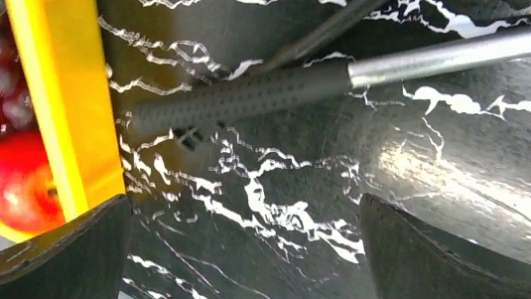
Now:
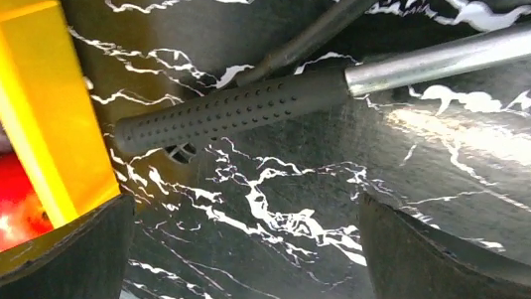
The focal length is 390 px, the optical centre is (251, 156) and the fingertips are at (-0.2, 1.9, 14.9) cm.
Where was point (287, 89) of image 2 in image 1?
[296, 78]
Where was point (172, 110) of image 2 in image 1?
[188, 94]
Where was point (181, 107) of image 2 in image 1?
[196, 92]
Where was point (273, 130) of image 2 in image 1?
[277, 123]
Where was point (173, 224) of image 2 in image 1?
[170, 215]
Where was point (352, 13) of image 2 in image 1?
[358, 15]
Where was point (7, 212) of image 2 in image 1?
[16, 184]
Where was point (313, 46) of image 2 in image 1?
[321, 42]
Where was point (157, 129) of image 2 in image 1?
[172, 110]
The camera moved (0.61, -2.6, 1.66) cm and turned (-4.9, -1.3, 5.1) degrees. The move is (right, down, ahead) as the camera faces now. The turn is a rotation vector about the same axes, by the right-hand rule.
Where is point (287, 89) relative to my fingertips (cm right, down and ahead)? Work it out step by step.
In image 1: (296, 78)
Lens distortion: small
Without the rotation = (296, 78) rotated by (4.9, 1.3, -5.1) degrees = (297, 38)
Shift in y = 38 − 89 = -51 px
Pixels from centre = 38 − 156 = -118 px
Depth = (focal length × move down − pixels from centre × move ahead) ÷ shift = (390 × (-2.6) − (-118) × 1.66) ÷ (-51) = (-1014 − (-195.88)) ÷ (-51) = -818.12 ÷ (-51) = 16.0 cm
Right of the camera = (x − centre x) × depth ÷ focal length = (287 − 251) × 16.0 ÷ 390 = 1.5 cm
Down from the camera = (y − centre y) × depth ÷ focal length = (89 − 156) × 16.0 ÷ 390 = -2.7 cm
From the fingertips = (right, down, depth) − fingertips = (1.5, -2.7, 16.0) − (-0.2, 1.9, 14.9) = (1.7, -4.6, 1.1) cm
If I closed now, would that point be between the fingertips? no
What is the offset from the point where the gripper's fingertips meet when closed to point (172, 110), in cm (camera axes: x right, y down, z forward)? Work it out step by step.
In image 1: (188, 94)
Lens distortion: small
Without the rotation = (188, 94) rotated by (4.9, 1.3, -5.1) degrees = (189, 65)
Shift in y = 65 − 110 = -45 px
Pixels from centre = 65 − 156 = -91 px
Depth = (focal length × move down − pixels from centre × move ahead) ÷ shift = (390 × (-2.6) − (-91) × 1.66) ÷ (-45) = (-1014 − (-151.06)) ÷ (-45) = -862.94 ÷ (-45) = 19.2 cm
Right of the camera = (x − centre x) × depth ÷ focal length = (172 − 251) × 19.2 ÷ 390 = -3.9 cm
Down from the camera = (y − centre y) × depth ÷ focal length = (110 − 156) × 19.2 ÷ 390 = -2.3 cm
From the fingertips = (right, down, depth) − fingertips = (-3.9, -2.3, 19.2) − (-0.2, 1.9, 14.9) = (-3.7, -4.2, 4.3) cm
If I closed now, would that point be between the fingertips? no
